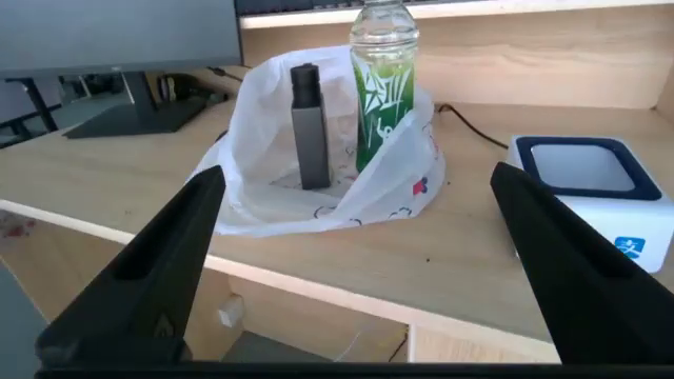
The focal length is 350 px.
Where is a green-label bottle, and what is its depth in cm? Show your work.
Pixel: (384, 90)
Opposite edges: (357, 86), (414, 86)
Span in the image = 414 − 357 = 57 px
Actual span ≈ 5.6 cm
Distance = focal length × actual span ÷ span in the image = 350 × 5.6 ÷ 57 = 34.4 cm
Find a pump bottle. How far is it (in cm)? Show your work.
Pixel: (306, 133)
Opposite edges: (301, 65), (317, 188)
Span in the image = √((317 − 301)² + (188 − 65)²) = 124 px
Actual span ≈ 14.7 cm
Distance = focal length × actual span ÷ span in the image = 350 × 14.7 ÷ 124 = 41.5 cm
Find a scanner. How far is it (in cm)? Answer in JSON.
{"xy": [585, 195], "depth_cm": 28.1}
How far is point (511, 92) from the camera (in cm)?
64.6
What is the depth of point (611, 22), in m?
0.540
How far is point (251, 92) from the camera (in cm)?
46.1
